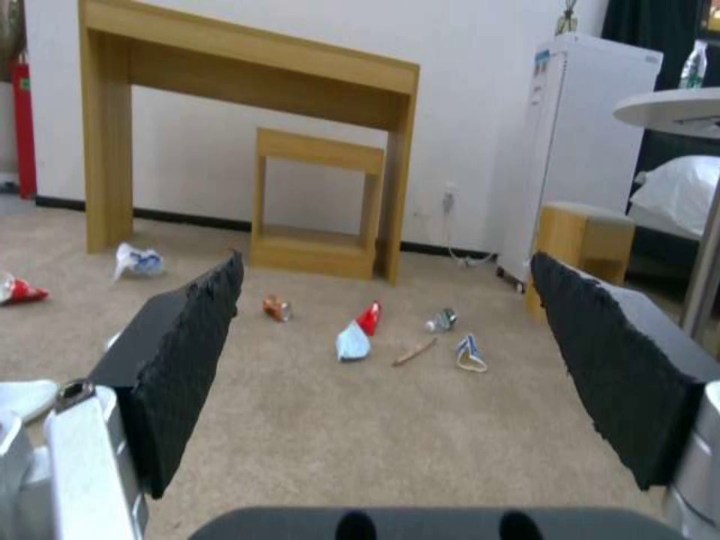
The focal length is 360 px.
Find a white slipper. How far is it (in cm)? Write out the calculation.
Location: (31, 398)
Endpoints: (29, 381), (29, 421)
Apparent size = 421 - 381 = 40 px
Physical size ~ 8.1 cm
Depth = focal length * physical size / apparent size = 360 * 8.1 / 40 = 72.9 cm
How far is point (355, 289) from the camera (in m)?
1.648
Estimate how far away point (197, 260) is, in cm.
163.5
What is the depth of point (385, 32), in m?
2.163
